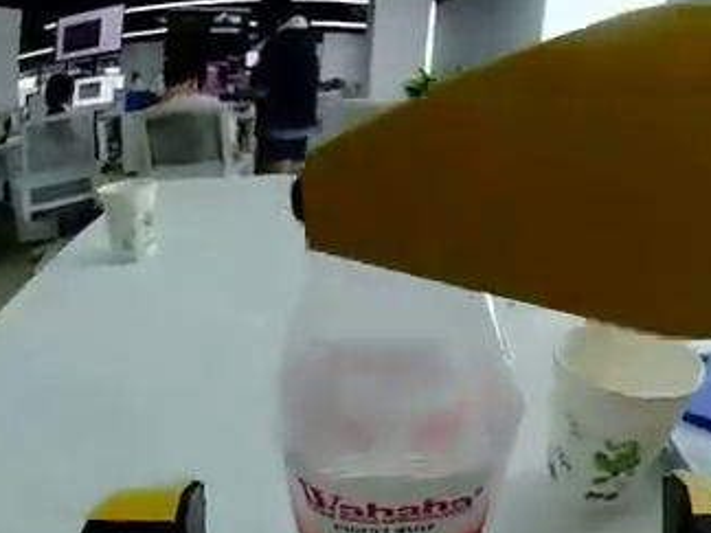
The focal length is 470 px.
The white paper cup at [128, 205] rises 8.1 centimeters from the tabletop.
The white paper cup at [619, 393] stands 7.6 centimeters high.
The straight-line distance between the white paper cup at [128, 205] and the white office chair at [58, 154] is 229.3 centimeters.
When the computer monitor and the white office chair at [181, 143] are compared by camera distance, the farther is the computer monitor.
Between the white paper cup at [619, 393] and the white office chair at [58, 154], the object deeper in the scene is the white office chair.
